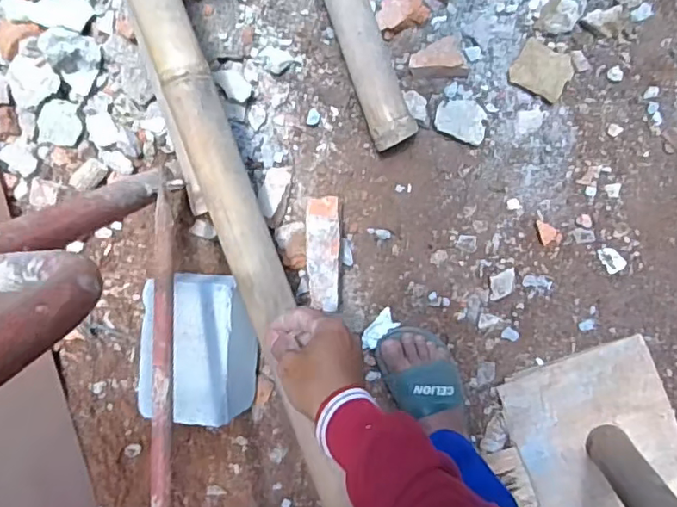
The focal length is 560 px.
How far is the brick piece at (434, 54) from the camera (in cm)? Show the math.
Opposite edges: (408, 60), (466, 60)
Actual size ≈ 8.5 cm
Apparent size = 466 − 408 = 58 px
Depth = focal length × actual size ÷ apparent size = 560 × 8.5 ÷ 58 = 82.1 cm
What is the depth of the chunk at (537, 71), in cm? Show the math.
Opposite edges: (516, 57), (568, 83)
Actual size ≈ 8.6 cm
Apparent size = √((568 − 516)² + (83 − 57)²) = 58 px
Depth = focal length × actual size ÷ apparent size = 560 × 8.6 ÷ 58 = 83.0 cm
